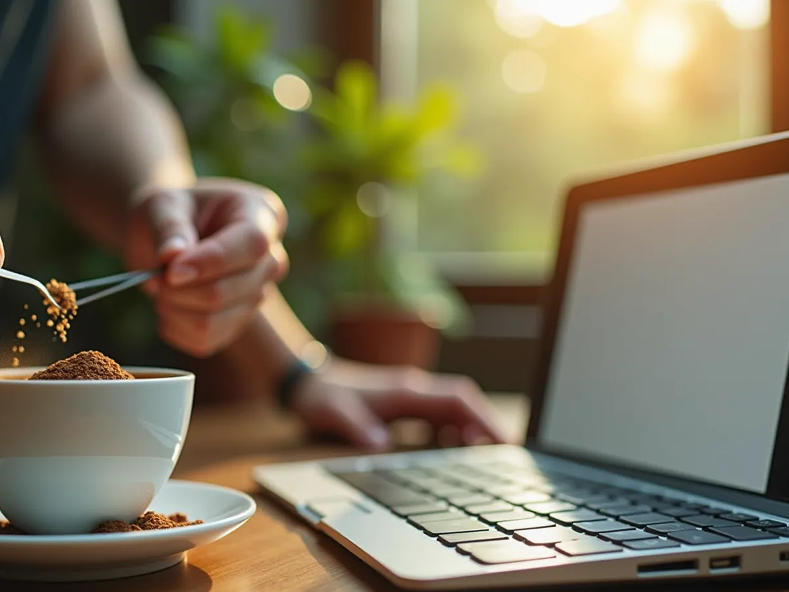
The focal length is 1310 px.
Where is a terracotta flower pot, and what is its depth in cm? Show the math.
Location: (384, 338)
Edge pixels: (331, 328), (439, 346)
Size in the image = √((439 − 331)² + (346 − 328)²) = 109 px
Real size ≈ 10.4 cm
Distance = focal length × real size ÷ size in the image = 1310 × 10.4 ÷ 109 = 125.0 cm
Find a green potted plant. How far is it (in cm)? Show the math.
Location: (328, 181)
Edge pixels: (215, 25), (439, 341)
Size in the image = √((439 − 215)² + (341 − 25)²) = 387 px
Real size ≈ 43.1 cm
Distance = focal length × real size ÷ size in the image = 1310 × 43.1 ÷ 387 = 145.9 cm
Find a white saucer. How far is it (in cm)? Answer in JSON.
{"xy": [68, 550], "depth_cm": 50.5}
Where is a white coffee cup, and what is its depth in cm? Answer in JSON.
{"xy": [59, 441], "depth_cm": 54.3}
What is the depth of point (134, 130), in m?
1.079
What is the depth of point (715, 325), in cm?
66.0
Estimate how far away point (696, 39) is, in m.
1.362
